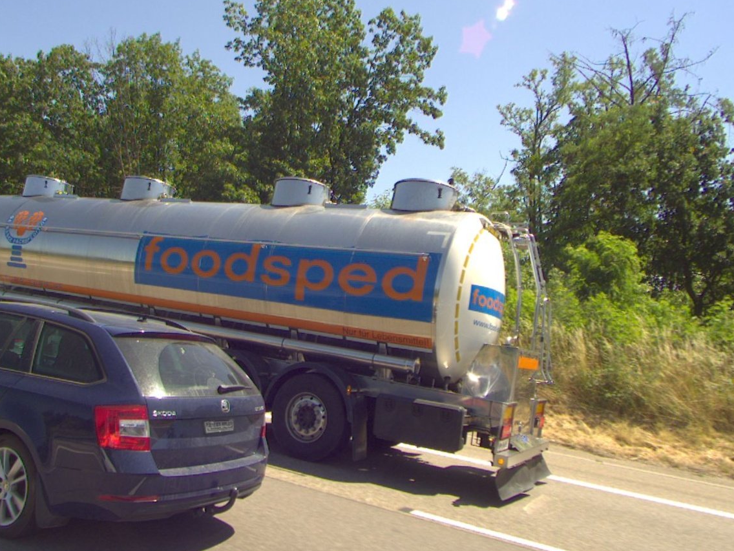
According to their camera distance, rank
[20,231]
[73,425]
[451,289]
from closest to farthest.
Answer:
[73,425] → [451,289] → [20,231]

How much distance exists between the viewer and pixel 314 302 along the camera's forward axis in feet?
26.5

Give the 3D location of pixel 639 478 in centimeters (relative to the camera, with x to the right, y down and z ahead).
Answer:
(436, 316, 1050)

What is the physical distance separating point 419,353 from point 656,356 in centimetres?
976

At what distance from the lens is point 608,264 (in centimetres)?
2026

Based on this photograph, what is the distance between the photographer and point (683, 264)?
24.5 meters

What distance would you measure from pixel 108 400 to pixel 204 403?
2.06ft

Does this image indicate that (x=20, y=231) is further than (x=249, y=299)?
Yes

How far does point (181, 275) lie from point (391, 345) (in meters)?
3.36

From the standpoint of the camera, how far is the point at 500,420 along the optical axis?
22.3ft

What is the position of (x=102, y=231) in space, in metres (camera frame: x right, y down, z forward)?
(-4.25, -0.69, 9.96)

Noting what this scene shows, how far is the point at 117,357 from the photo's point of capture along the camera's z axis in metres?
3.61

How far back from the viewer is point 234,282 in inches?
341

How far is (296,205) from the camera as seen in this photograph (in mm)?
9081

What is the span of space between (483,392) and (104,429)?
17.3 feet

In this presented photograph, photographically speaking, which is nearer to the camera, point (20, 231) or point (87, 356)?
point (87, 356)

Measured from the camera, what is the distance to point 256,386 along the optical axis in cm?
327

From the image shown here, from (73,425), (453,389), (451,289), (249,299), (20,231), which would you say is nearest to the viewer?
(73,425)

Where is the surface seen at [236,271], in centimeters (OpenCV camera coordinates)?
(-180, -6, 864)

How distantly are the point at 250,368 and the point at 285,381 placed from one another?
202 millimetres

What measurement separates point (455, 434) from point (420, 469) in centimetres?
157

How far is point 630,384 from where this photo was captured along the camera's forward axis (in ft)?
47.2

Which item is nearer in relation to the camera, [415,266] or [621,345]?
[415,266]
